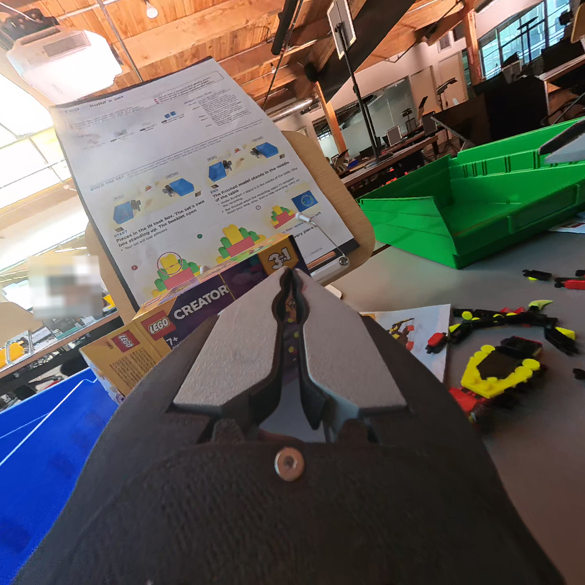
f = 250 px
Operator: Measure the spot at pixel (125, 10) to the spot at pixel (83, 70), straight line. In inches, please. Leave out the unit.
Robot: 57.2
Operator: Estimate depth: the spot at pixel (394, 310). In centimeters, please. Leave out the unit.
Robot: 29.7
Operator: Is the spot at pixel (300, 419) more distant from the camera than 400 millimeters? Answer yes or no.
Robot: No.
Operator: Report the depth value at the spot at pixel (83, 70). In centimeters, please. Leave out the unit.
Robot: 218.0
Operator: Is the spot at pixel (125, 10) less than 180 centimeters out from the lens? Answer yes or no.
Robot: No.
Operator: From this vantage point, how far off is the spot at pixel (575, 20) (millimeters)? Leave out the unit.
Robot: 1970
